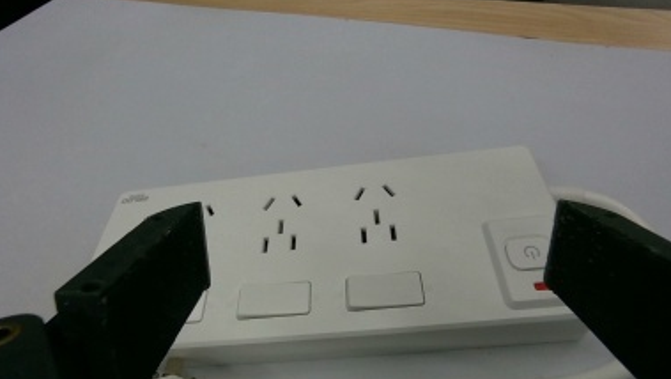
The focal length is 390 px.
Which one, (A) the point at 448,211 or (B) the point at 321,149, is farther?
(B) the point at 321,149

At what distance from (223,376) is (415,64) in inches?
9.18

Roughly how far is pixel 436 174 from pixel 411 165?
0.042 feet

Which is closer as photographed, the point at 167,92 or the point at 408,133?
the point at 408,133

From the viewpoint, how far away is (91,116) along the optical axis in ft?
1.01

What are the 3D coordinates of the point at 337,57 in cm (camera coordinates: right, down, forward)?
(0.2, -10.4, 30.5)

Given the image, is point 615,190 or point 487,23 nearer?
point 615,190

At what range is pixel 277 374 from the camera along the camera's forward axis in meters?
0.16

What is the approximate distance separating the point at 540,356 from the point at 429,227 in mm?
64

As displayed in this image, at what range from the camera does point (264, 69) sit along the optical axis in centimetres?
31.0

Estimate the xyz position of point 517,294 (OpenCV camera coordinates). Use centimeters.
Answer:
(6.6, 3.8, 13.7)

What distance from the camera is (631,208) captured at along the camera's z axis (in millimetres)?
180

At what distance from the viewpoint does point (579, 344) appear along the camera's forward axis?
0.15m

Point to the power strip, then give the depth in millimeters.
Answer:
(340, 245), 164 millimeters

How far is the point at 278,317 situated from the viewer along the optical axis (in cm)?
14.8

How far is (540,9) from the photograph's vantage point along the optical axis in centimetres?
33.8

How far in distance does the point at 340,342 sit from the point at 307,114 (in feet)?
0.54

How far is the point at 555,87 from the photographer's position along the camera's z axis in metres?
0.24
